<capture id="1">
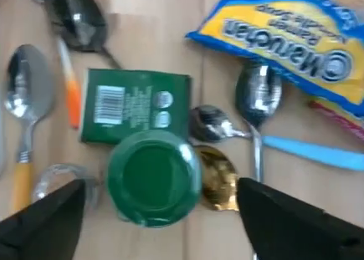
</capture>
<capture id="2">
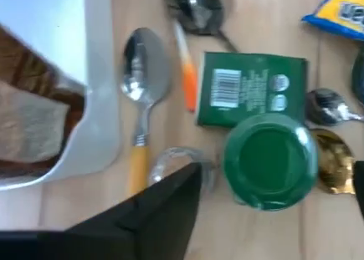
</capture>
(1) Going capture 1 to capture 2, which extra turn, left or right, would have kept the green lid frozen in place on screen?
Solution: Right
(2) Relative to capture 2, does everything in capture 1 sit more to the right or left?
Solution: Left
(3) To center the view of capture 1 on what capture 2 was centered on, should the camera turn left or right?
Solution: Left
